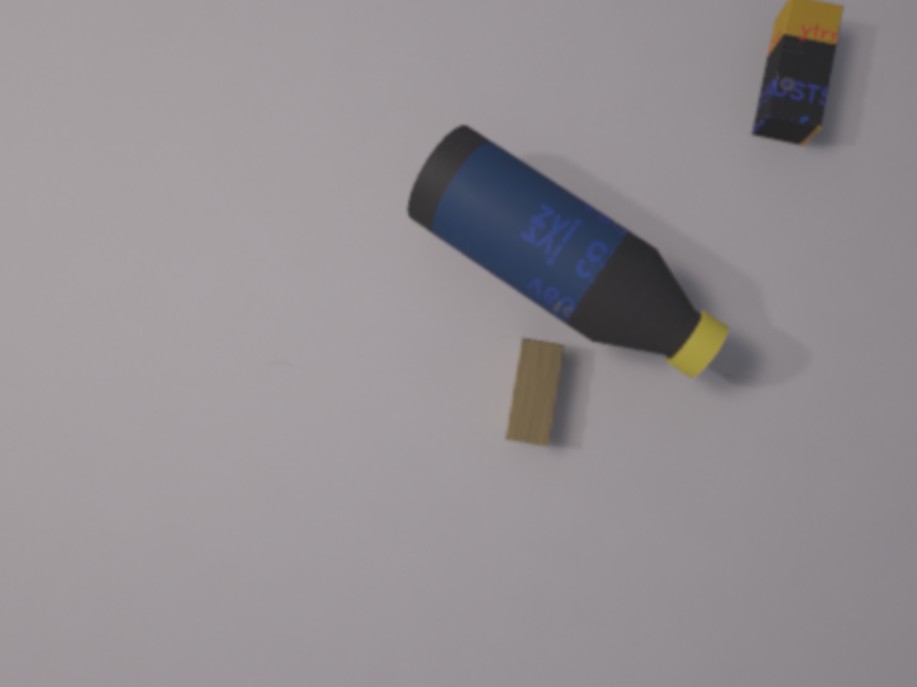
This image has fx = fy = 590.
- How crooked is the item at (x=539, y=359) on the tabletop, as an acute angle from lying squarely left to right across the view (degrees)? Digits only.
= 80
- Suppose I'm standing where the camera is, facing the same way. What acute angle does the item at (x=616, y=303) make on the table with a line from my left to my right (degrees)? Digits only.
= 36
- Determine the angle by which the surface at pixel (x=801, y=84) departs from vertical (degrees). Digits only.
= 90
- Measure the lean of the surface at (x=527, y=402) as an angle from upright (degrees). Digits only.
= 90
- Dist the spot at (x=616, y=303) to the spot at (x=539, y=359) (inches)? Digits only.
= 2
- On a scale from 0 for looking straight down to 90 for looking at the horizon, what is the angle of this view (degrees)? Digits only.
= 9
